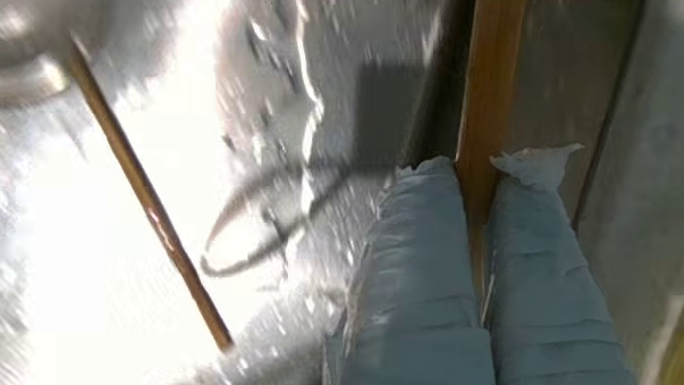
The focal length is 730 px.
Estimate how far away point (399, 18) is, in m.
0.424
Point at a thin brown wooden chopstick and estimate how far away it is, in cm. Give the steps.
Pixel: (76, 63)
Endpoints: (68, 47), (225, 349)
Size in pixels = √((225 - 68)² + (349 - 47)²) = 340 px
Actual size ≈ 18.8 cm
Distance from the camera = focal length · actual size / size in pixels = 730 · 18.8 / 340 = 40.4 cm
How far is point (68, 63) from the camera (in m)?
0.396
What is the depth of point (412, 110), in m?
0.430
